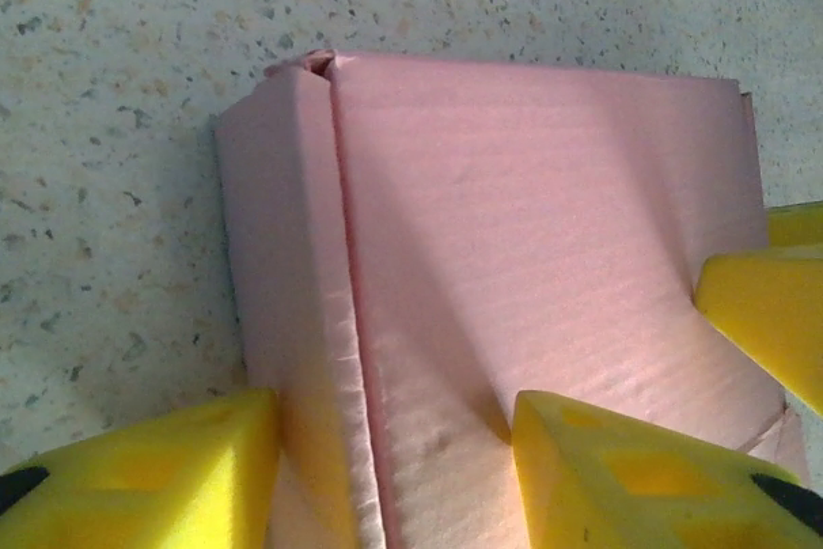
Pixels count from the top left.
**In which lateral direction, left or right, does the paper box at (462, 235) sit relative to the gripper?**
Right

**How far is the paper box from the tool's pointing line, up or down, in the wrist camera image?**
Up: 31 mm

